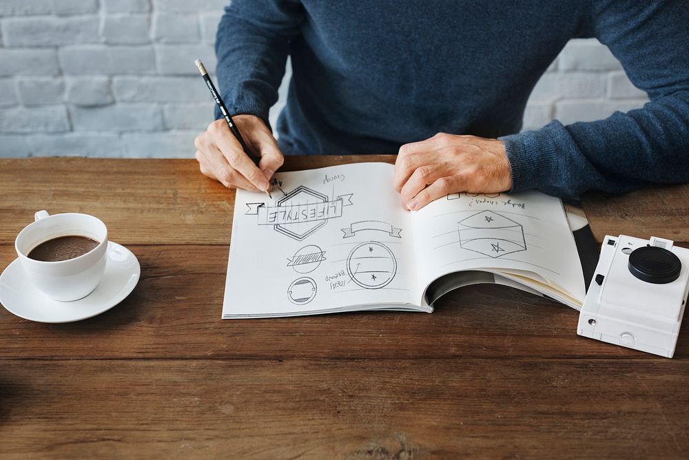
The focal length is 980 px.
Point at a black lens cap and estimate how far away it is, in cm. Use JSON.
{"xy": [654, 264], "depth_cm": 98.9}
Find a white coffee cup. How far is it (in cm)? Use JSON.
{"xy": [68, 269], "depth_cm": 98.1}
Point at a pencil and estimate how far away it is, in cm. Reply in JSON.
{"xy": [227, 116], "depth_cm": 120.7}
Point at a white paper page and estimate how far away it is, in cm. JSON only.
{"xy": [320, 244], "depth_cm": 108.8}
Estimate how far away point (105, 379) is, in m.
0.948
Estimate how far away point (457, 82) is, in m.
1.388
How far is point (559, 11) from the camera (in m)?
1.301
